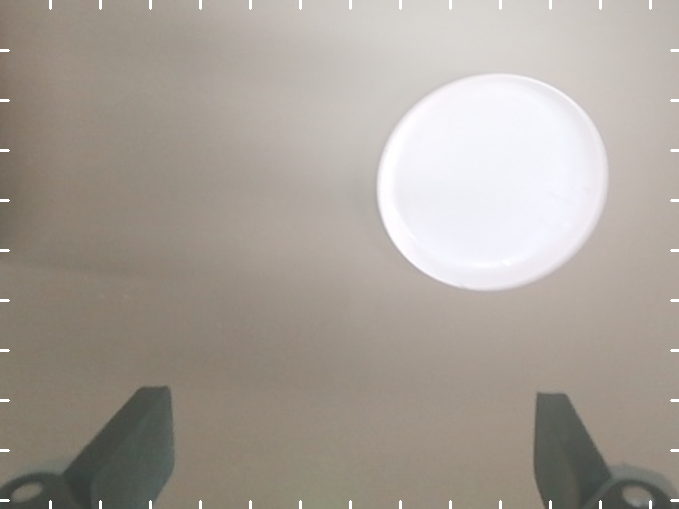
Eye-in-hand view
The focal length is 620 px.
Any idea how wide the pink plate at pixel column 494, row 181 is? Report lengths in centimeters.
around 18.7 centimeters
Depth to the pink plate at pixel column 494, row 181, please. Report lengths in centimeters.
around 51.5 centimeters
